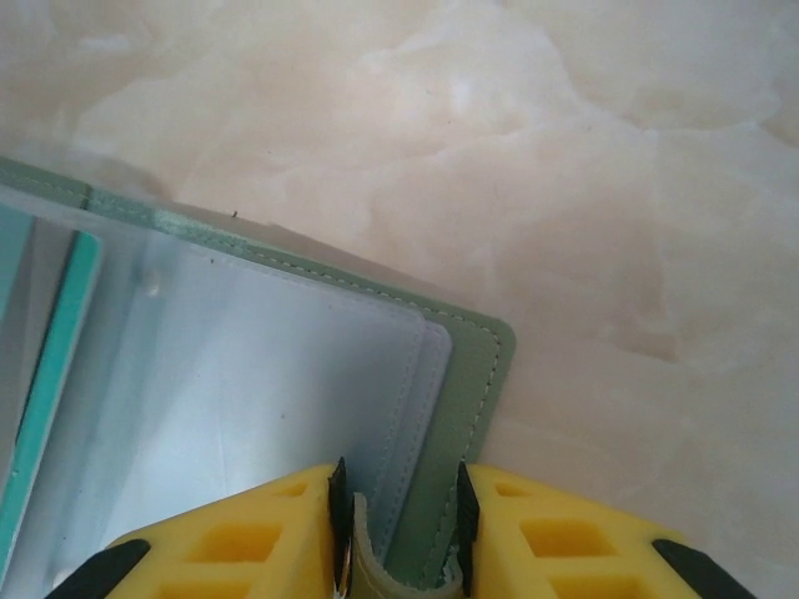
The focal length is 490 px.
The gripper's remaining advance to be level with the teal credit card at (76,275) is 34 millimeters.
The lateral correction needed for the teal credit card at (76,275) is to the left.
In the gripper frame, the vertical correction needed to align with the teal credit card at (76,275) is 30 millimeters up.
